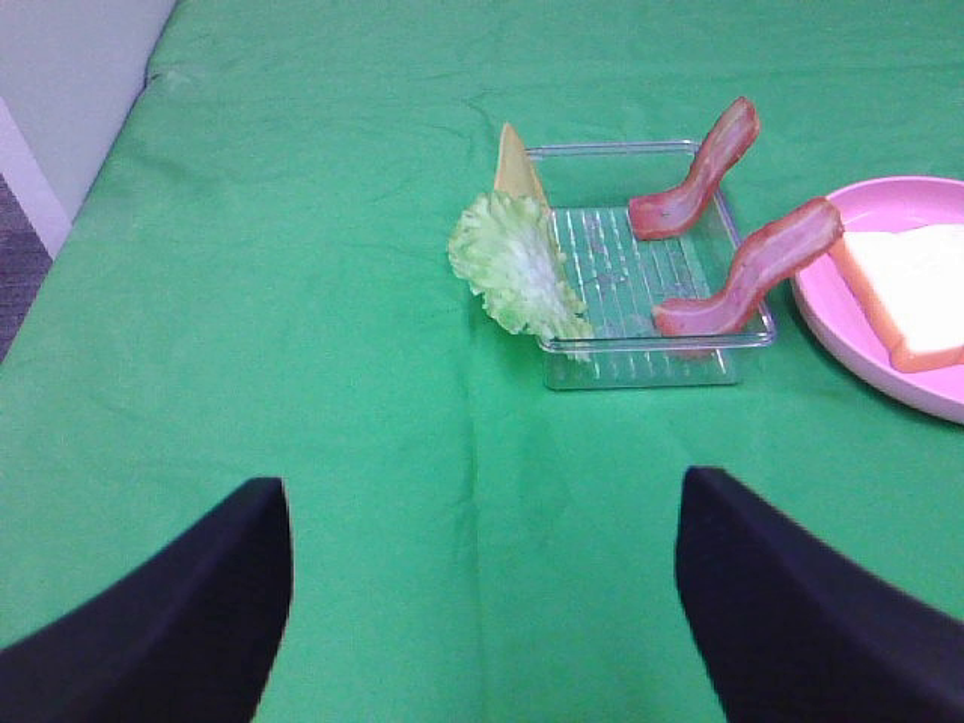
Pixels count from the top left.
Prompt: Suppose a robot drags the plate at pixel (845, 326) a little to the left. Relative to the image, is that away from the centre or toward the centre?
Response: Toward the centre.

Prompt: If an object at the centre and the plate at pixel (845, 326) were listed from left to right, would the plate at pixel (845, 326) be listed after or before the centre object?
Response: After.

